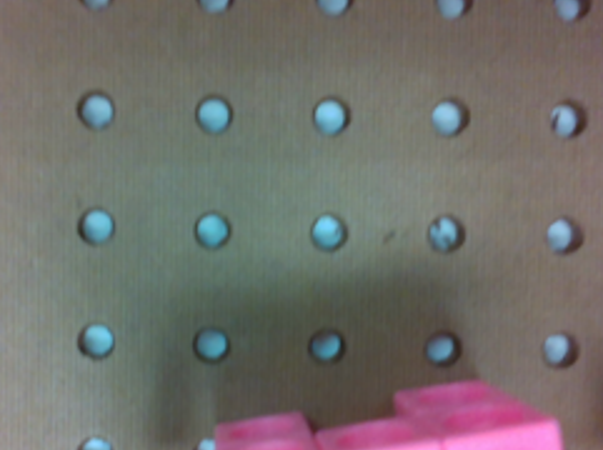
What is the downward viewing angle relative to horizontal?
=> 84 degrees
